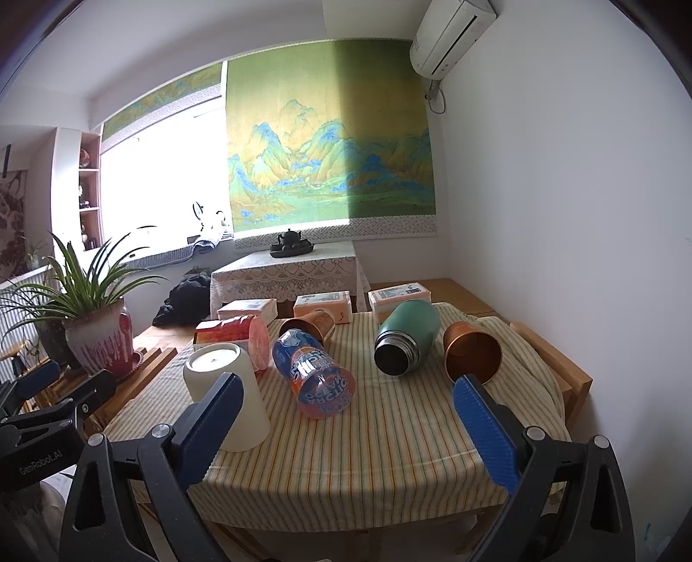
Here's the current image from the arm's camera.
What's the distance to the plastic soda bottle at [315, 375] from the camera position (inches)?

I'd estimate 10.1 inches.

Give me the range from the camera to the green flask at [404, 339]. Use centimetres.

31.4 centimetres from the camera.

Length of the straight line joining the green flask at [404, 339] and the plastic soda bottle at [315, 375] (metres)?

About 0.118 metres, straight-line.

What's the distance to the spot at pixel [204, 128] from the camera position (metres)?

Roughly 2.085 metres from the viewpoint.

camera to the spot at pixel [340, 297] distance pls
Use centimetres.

53.7 centimetres or so.

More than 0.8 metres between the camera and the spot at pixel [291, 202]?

yep

